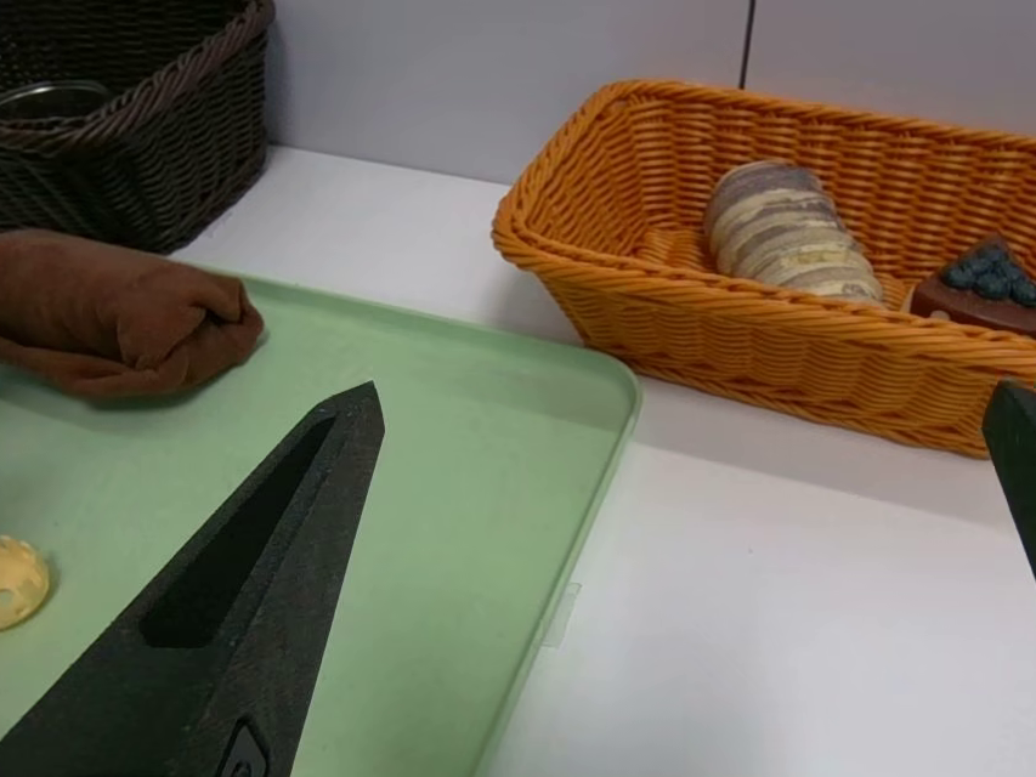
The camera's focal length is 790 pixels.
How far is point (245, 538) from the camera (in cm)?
8.7
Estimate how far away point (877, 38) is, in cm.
42.1
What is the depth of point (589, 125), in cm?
43.3
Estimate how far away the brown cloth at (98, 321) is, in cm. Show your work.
True span ≈ 7.5 cm
Edge pixels: (81, 396), (115, 247)
Apparent span = √((115 - 81)² + (396 - 247)²) = 153 px
Depth = focal length · true span / apparent span = 790 · 7.5 / 153 = 38.7 cm
